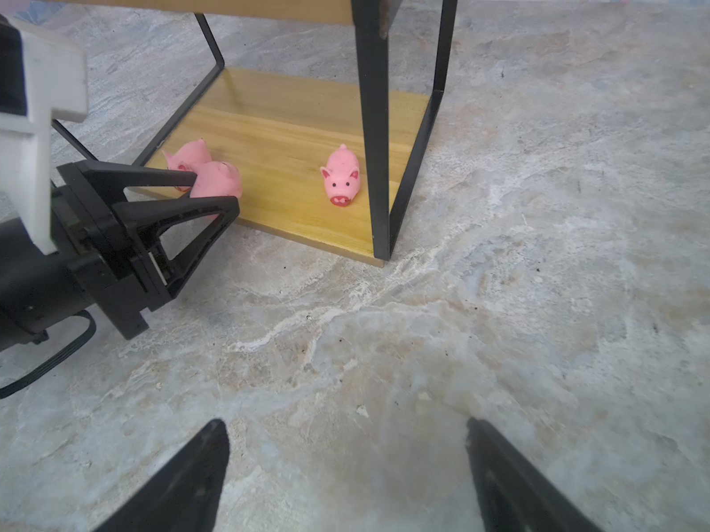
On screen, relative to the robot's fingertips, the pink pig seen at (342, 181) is higher.
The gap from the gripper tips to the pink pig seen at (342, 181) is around 192 millimetres.
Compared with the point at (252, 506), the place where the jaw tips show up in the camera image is higher.
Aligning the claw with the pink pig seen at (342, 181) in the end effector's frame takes 2 millimetres left and 34 millimetres up.
